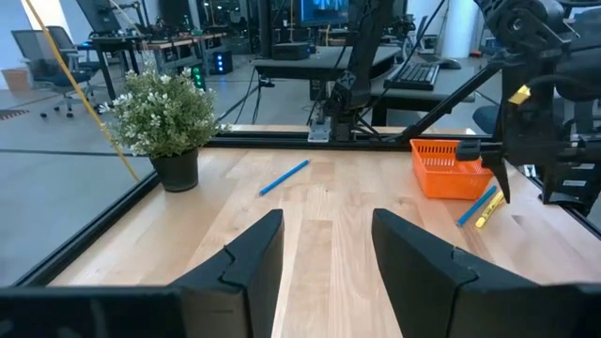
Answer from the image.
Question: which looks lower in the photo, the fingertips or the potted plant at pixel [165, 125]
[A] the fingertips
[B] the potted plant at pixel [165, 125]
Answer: [A]

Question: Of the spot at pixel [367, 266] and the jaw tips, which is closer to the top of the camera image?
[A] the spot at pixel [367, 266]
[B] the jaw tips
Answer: [B]

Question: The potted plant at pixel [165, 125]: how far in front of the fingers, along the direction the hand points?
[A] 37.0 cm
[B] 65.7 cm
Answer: [A]

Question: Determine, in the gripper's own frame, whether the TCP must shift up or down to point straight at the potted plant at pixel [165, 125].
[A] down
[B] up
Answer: [A]

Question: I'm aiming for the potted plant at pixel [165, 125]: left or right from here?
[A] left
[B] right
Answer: [A]

